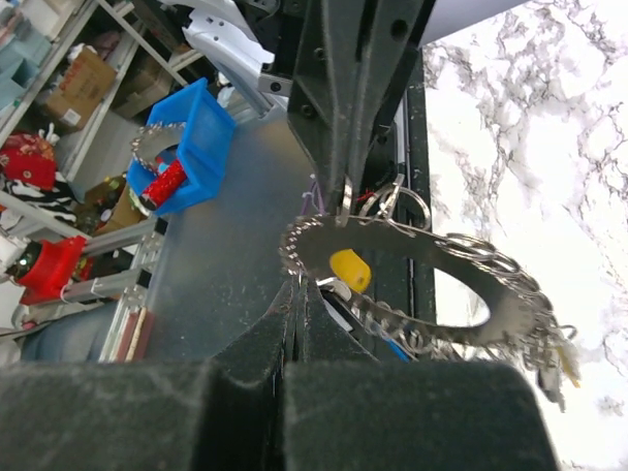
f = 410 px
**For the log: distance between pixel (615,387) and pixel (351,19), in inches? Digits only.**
14.1

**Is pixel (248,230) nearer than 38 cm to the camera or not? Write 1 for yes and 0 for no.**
0

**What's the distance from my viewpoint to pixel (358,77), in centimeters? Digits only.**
17.3

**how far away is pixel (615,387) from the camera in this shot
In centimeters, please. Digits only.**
33.0

